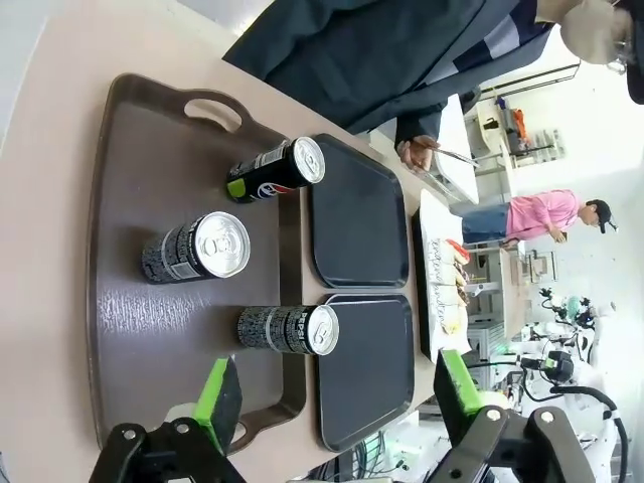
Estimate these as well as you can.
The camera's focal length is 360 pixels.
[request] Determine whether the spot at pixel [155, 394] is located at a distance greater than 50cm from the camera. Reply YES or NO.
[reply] NO.
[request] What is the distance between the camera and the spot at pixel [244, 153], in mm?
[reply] Somewhere near 453mm.
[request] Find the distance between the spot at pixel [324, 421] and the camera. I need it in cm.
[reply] Its depth is about 53.4cm.
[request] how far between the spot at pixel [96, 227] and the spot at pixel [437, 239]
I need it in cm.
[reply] It comes to 79.7cm.
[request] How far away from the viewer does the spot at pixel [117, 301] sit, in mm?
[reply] Maybe 304mm.
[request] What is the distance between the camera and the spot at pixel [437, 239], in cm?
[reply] About 91.3cm from the camera.
